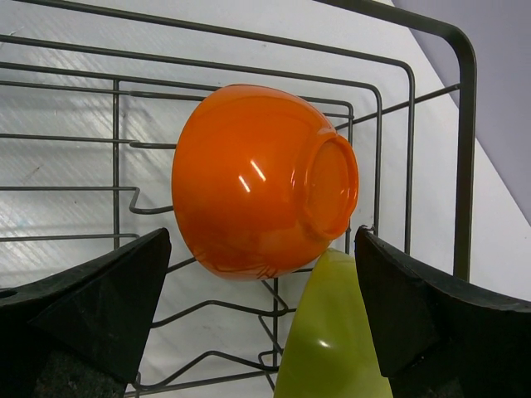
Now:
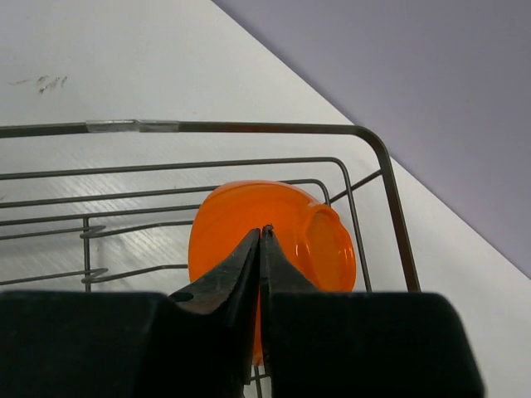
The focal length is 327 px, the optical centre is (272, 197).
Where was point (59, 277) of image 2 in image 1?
[81, 142]
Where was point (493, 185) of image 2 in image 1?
out of view
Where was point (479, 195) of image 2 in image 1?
[515, 136]
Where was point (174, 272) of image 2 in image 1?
hidden
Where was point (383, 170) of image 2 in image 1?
[463, 85]
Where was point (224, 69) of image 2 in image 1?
out of view
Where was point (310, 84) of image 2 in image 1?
out of view
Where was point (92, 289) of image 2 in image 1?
[116, 161]
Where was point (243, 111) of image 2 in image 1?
out of view
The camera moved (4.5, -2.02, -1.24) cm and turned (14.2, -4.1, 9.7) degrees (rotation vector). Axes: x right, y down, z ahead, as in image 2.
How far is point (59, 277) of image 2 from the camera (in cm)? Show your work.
In image 1: (81, 142)
Lens distortion: small
With the camera's turn undone = (81, 142) rotated by (-14.2, 4.1, -9.7) degrees = (111, 254)
Disparity in x = 111 - 59 = 52 px
Pixels from centre = 111 - 272 = -161 px
Depth = (focal length * move right - pixels from centre * move ahead) / disparity = (327 * 4.5 - (-161) * (-1.24)) / 52 = (1471.5 - 199.64) / 52 = 1271.86 / 52 = 24.5 cm
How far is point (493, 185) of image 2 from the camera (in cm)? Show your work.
In image 1: out of view, so can't triangulate
Depth by eye ≈ 28.7 cm
